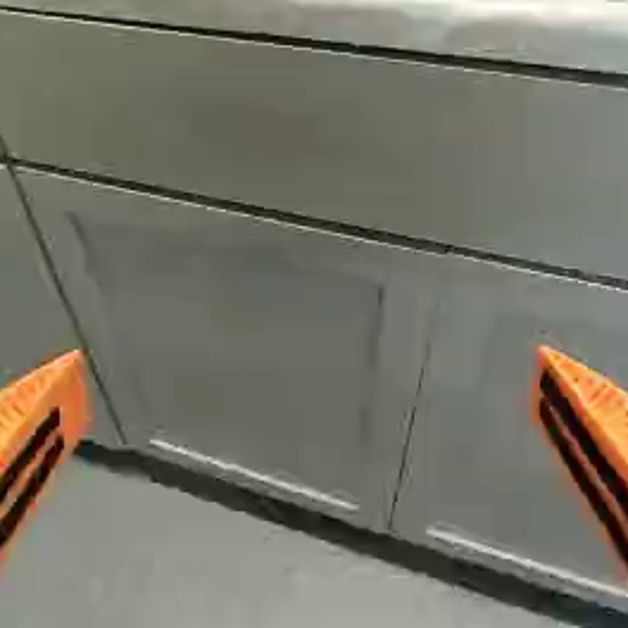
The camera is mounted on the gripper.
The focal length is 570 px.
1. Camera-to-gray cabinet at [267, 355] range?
~68.4cm
